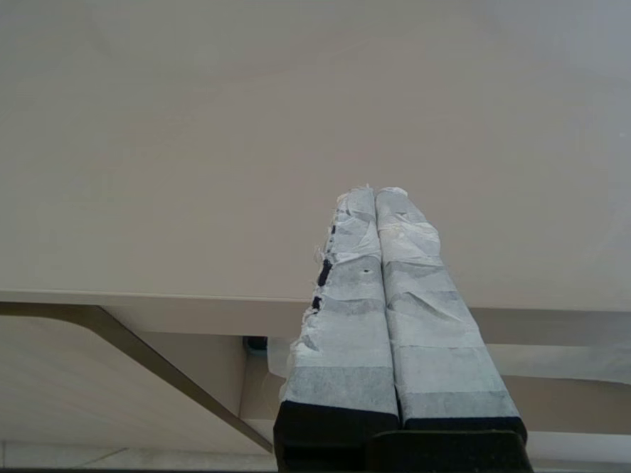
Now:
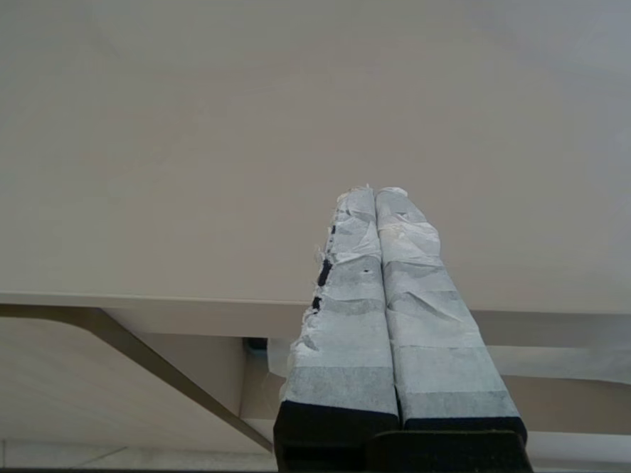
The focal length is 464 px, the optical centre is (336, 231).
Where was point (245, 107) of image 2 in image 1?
[245, 107]
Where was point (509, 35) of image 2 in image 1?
[509, 35]
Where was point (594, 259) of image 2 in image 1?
[594, 258]
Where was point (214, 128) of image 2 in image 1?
[214, 128]
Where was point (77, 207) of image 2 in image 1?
[78, 206]
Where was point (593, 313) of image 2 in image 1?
[593, 312]
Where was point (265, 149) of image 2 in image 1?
[265, 149]
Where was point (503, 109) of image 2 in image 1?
[503, 108]
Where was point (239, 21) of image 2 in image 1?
[239, 21]
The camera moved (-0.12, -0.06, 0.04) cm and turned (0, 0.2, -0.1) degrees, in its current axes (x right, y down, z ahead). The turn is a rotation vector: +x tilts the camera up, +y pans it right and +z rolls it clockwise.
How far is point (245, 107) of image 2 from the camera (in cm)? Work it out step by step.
Same point in image 1: (245, 107)
Lens distortion: small
Corrected for the turn = (245, 107) rotated by (0, -0.2, 0.1) degrees = (244, 107)
Shift in x = 244 - 245 = -1 px, too small to triangulate
Depth: about 30.2 cm
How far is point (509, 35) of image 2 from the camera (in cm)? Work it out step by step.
Same point in image 1: (509, 35)
Lens distortion: small
Corrected for the turn = (509, 35) rotated by (0, -0.2, 0.1) degrees = (507, 36)
Shift in x = 507 - 509 = -2 px, too small to triangulate
Depth: about 34.0 cm
